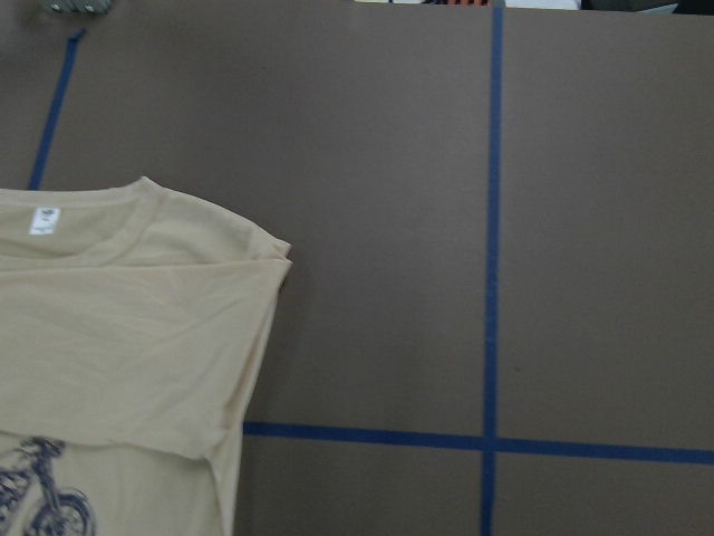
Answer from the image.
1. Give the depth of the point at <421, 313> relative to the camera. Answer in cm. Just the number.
41.3
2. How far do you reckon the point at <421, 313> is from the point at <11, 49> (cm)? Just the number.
46.1
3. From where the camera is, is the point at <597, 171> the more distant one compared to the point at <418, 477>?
yep
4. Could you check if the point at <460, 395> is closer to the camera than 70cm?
yep
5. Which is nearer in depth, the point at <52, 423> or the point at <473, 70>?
point at <52, 423>
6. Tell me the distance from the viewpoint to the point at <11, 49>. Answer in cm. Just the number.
49.2
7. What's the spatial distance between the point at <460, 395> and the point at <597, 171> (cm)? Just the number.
22.8
